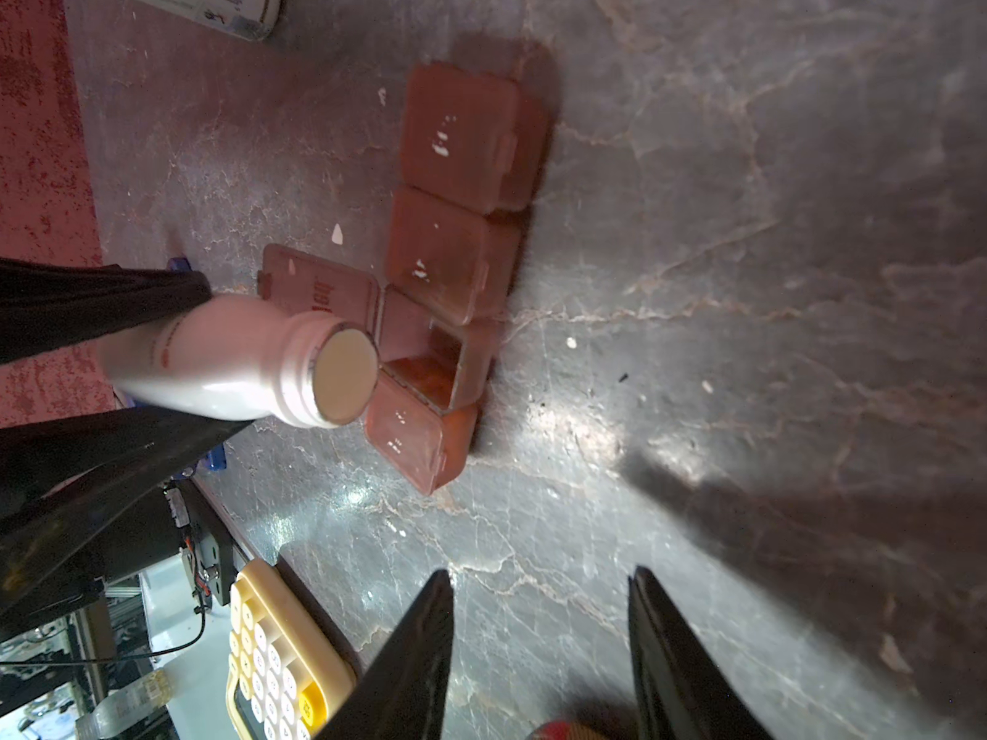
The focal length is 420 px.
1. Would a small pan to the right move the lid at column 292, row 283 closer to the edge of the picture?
yes
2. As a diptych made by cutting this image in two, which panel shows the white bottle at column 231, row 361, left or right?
left
